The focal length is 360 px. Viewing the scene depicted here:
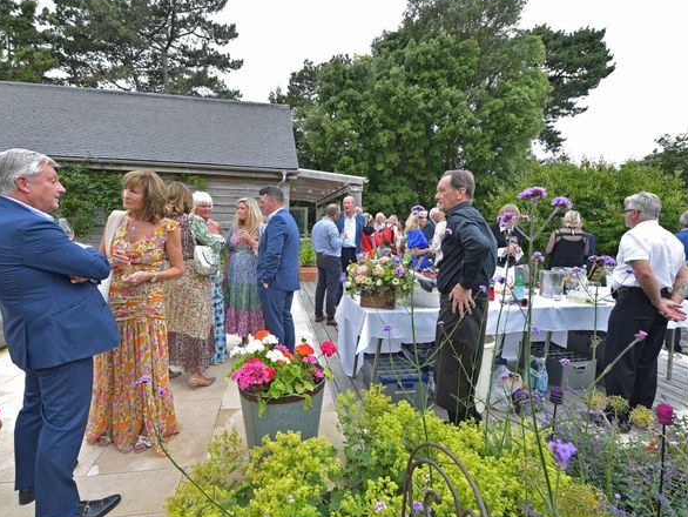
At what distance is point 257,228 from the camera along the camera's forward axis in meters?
3.98

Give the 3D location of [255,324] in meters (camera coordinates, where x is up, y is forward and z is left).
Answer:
(-0.77, 4.17, 1.03)

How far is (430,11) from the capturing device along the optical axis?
70.5 feet

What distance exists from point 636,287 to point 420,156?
17.3 meters

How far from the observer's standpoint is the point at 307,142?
2203cm

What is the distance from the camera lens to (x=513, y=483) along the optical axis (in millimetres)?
1535

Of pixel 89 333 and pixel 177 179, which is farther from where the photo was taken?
pixel 177 179

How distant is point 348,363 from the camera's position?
373 cm

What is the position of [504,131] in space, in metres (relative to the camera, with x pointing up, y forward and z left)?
(6.46, 18.95, -8.14)

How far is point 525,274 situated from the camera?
3336 mm

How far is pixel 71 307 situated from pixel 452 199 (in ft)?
7.60

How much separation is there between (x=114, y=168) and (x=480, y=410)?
969 cm

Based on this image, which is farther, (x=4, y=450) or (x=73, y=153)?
(x=73, y=153)

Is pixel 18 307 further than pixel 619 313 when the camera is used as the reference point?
No

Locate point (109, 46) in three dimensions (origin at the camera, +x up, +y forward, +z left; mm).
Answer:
(13241, 22627, 14687)

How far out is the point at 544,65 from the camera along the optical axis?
84.4 ft

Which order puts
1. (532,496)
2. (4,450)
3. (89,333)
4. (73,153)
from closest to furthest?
(532,496) < (89,333) < (4,450) < (73,153)

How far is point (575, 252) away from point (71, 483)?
228 inches

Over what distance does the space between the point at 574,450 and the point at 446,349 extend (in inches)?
65.9

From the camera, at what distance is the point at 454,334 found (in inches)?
100

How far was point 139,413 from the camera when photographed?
249 centimetres

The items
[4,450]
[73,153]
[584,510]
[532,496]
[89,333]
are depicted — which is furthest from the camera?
[73,153]

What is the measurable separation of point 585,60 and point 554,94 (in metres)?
2.49
